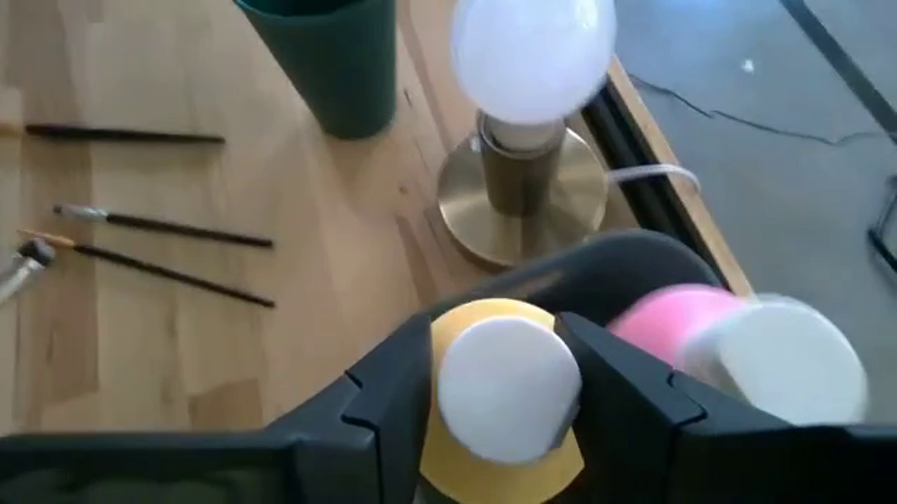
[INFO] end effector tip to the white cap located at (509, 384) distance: 2.7 centimetres
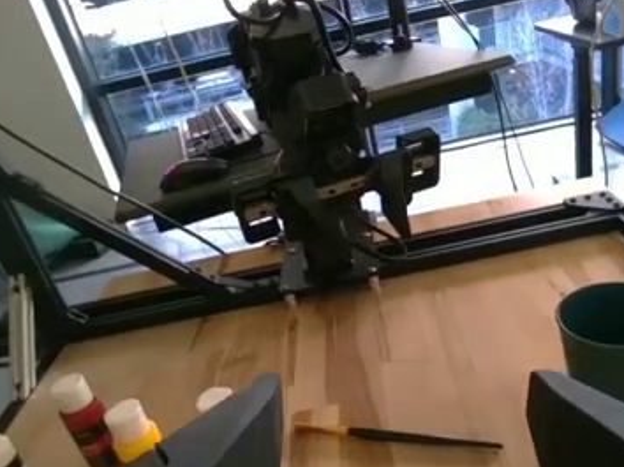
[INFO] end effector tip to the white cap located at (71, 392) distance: 43.8 centimetres
